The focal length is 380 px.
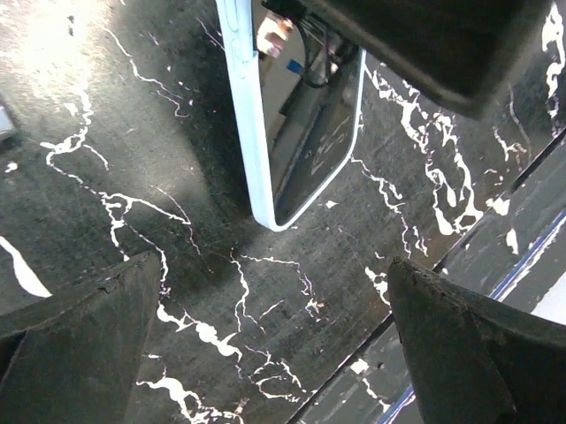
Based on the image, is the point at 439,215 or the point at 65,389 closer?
the point at 65,389

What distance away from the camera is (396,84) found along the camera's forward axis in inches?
8.77

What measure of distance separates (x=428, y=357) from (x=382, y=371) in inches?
7.19

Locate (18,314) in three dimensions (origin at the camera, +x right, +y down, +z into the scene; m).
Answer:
(-0.060, 0.023, 0.085)

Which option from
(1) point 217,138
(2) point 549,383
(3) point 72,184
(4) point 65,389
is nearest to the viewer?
(2) point 549,383

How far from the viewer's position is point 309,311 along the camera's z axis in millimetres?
230

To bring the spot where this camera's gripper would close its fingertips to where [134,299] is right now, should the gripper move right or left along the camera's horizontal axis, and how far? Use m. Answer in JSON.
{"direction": "left", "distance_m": 0.044}

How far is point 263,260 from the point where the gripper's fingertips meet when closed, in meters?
0.059

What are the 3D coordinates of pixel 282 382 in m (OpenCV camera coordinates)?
(0.000, 0.105, 0.232)

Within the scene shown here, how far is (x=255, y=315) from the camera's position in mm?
212

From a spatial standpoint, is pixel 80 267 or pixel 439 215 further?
pixel 439 215

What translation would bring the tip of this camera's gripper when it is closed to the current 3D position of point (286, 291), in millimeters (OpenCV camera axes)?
(6, 27, 70)

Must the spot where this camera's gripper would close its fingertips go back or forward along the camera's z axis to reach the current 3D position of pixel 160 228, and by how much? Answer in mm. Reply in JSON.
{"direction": "forward", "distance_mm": 29}

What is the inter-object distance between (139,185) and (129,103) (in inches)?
1.38

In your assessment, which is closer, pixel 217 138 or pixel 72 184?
pixel 72 184

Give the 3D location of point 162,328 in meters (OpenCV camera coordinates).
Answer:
(-0.060, 0.058, 0.189)

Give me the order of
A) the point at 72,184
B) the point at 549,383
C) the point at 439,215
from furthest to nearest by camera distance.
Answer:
the point at 439,215 → the point at 72,184 → the point at 549,383

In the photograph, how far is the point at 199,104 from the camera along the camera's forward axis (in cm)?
17.5

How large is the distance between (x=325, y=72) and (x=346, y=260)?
132 millimetres

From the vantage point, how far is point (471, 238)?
28.7 centimetres

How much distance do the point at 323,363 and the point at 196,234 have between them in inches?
4.87

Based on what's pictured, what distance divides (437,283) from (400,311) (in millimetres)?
30

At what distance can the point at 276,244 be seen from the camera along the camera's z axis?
20.9 cm

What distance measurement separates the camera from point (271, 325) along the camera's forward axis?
0.219 meters

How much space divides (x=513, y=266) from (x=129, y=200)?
305 mm

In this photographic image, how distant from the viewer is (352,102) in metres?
0.152

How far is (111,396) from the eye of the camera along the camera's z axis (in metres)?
0.105
